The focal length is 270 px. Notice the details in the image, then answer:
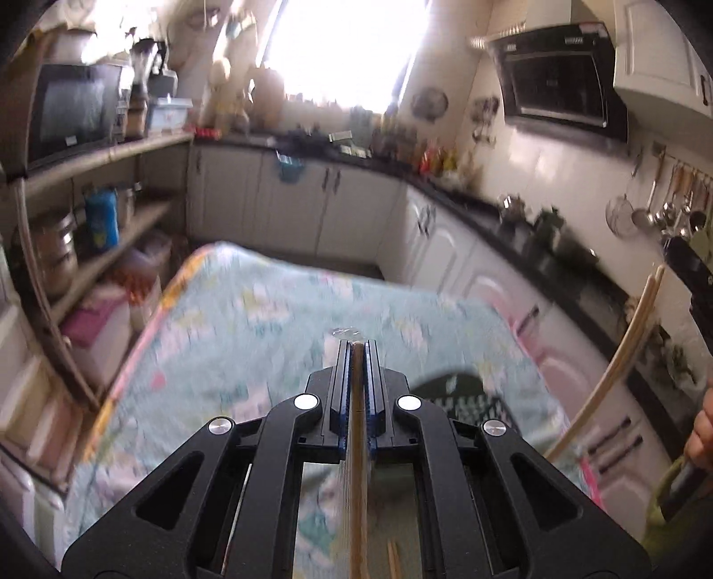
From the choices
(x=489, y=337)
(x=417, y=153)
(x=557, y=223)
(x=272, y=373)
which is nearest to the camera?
(x=272, y=373)

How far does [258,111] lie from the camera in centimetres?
155.6

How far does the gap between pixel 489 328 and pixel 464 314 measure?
2.96 inches

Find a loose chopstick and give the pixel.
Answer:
[393,559]

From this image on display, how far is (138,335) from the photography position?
2.830 feet

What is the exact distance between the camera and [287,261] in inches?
66.02

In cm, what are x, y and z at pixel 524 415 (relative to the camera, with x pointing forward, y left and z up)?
(39.1, -30.7, -24.0)

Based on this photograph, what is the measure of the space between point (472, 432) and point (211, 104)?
209.7 centimetres

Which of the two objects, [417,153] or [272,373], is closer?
[272,373]

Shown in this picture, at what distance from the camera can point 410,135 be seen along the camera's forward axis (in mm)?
1811

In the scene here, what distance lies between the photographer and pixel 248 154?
1.302 m

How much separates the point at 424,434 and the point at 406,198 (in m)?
1.531

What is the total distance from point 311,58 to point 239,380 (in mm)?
2179

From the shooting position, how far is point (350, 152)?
5.314 feet

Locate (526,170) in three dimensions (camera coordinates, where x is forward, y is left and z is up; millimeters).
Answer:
(1232, -960, 638)

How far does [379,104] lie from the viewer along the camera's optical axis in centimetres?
178.1

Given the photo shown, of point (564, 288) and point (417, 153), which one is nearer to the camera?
point (564, 288)

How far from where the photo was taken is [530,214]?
41.24 inches
